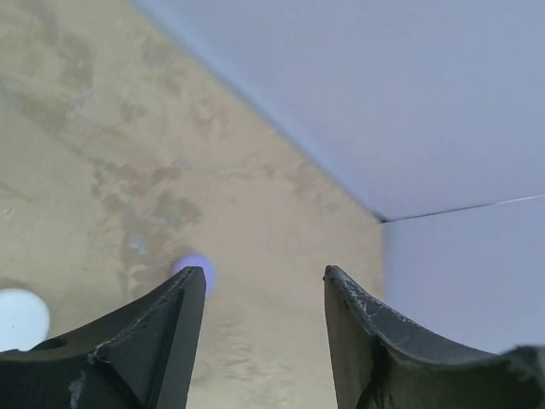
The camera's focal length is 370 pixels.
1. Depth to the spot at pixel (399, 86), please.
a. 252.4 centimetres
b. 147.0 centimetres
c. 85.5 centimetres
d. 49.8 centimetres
d
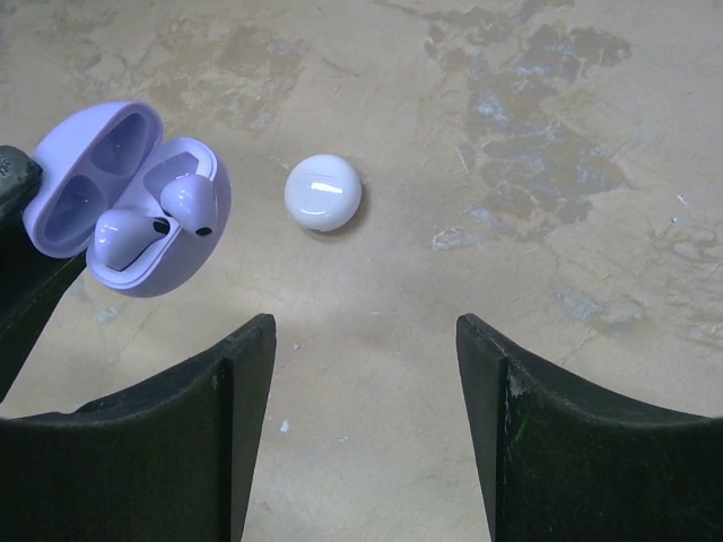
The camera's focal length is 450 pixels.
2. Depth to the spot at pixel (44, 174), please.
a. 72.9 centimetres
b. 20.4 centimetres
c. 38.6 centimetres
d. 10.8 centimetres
d
